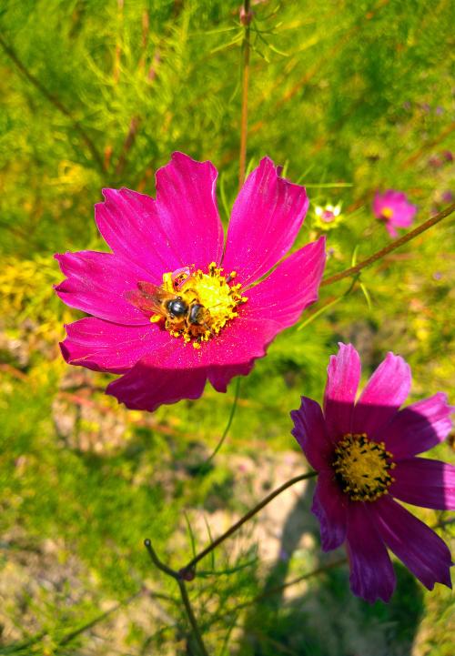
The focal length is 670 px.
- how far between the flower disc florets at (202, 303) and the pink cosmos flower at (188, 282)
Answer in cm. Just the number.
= 0.8
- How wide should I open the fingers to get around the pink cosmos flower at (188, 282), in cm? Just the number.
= 6.2
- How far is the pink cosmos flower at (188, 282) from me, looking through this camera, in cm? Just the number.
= 15.5
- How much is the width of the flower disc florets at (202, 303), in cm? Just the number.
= 2.0
